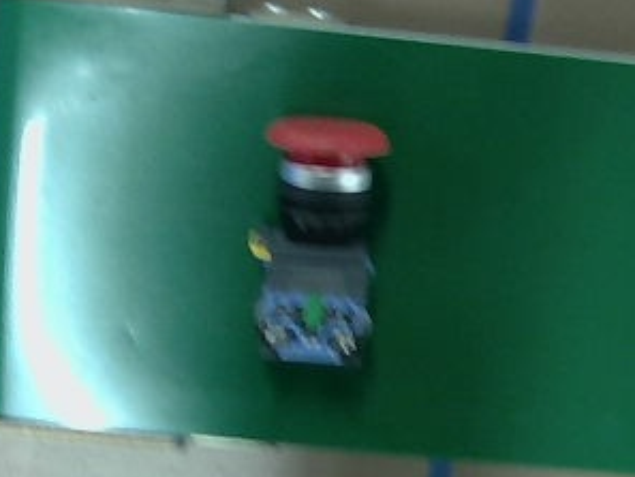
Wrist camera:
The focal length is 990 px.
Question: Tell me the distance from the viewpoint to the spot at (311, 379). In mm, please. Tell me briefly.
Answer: The camera is 356 mm from the spot at (311, 379).

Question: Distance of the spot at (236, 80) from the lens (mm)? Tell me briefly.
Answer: About 335 mm from the camera.

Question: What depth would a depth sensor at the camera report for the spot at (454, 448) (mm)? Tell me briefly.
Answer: About 363 mm from the camera.

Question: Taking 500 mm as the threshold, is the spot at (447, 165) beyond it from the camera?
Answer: no

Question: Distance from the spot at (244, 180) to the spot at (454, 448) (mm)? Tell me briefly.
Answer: That's roughly 124 mm.

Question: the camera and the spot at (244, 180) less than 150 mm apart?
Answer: no

